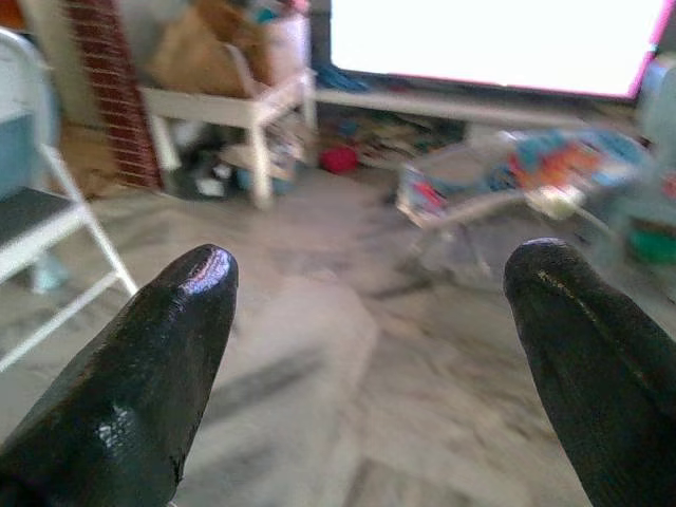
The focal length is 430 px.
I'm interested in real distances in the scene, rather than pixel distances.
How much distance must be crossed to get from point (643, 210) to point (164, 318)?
1.271 meters

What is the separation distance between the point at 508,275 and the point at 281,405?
901mm

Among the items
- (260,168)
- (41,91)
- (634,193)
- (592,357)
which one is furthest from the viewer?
(260,168)

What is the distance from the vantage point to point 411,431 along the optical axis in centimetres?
87.2

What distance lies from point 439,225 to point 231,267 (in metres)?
1.053

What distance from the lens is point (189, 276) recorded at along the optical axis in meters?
0.081

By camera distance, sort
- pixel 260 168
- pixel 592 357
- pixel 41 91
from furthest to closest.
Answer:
1. pixel 260 168
2. pixel 41 91
3. pixel 592 357

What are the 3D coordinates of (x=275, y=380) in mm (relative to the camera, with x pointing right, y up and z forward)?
(-138, -299, 968)

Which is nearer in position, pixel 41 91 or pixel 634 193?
pixel 41 91

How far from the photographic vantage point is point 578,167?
3.820ft

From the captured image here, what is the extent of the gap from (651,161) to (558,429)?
1172 mm

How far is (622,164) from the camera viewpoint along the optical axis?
107.3 cm

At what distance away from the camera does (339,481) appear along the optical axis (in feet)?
2.658

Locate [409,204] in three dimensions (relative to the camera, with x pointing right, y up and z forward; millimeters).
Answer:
(206, 125, 1208)

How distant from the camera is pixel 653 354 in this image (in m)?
0.063

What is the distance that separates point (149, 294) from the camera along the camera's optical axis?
7.4 cm

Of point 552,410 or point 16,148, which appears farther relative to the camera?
point 16,148

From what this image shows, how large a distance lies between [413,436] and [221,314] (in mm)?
878

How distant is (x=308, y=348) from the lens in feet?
3.418

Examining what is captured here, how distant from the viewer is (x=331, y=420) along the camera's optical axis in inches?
35.16

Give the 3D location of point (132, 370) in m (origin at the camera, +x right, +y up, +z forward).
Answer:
(-0.029, -0.017, 0.060)

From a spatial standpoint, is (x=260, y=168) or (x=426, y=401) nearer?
(x=426, y=401)

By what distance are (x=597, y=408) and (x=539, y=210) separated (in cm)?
109.9
